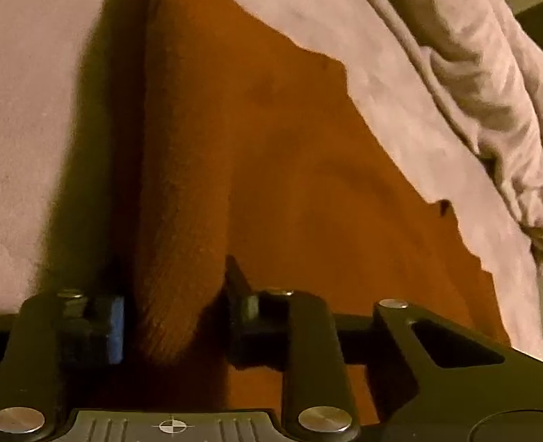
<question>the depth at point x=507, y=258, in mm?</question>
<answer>660</answer>
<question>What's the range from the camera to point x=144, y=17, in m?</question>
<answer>0.194</answer>
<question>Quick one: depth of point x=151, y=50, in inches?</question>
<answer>6.6</answer>
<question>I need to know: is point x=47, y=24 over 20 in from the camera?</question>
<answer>no</answer>
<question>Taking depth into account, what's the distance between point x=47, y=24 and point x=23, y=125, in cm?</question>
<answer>4.3</answer>
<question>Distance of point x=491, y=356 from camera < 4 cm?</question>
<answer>no</answer>
